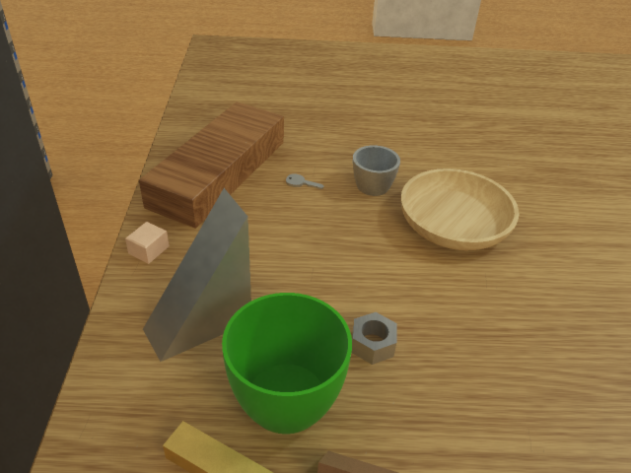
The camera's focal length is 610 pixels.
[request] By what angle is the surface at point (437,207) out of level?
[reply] 0°
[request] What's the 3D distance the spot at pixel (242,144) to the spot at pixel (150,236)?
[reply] 7 in
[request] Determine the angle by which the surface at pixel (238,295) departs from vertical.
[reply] 0°
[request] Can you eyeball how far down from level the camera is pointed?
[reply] 42°
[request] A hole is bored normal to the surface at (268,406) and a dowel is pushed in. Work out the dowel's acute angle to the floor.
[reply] 4°
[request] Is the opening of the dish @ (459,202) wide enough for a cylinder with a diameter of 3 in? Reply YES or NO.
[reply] YES
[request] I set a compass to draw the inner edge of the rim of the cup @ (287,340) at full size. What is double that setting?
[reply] 4 in
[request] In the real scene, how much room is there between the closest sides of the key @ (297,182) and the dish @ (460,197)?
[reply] 4 in
